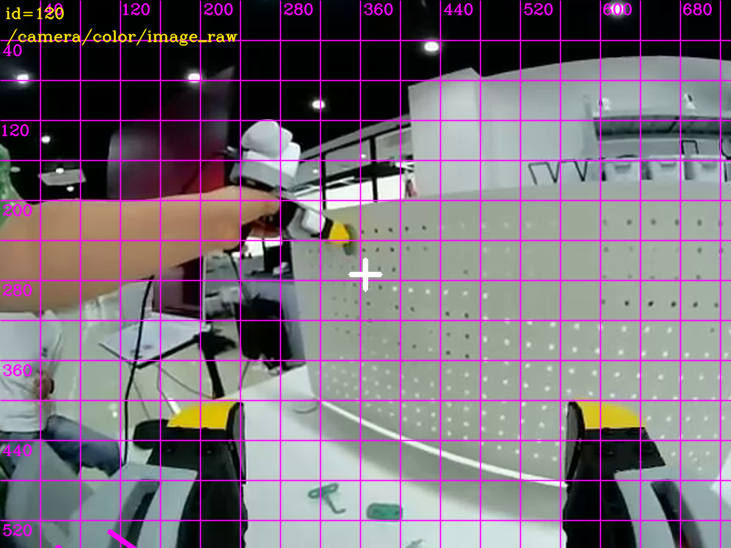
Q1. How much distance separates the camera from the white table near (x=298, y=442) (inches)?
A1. The camera is 18.3 inches from the white table near (x=298, y=442).

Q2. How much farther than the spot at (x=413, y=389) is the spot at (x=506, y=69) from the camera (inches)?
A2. by 72.6 inches

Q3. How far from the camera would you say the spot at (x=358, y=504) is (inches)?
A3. That's 12.6 inches.

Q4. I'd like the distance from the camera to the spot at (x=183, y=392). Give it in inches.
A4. 82.5 inches.

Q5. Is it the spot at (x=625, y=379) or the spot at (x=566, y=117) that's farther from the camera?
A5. That would be the spot at (x=566, y=117).

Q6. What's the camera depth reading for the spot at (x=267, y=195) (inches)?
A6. Roughly 13.8 inches from the viewpoint.

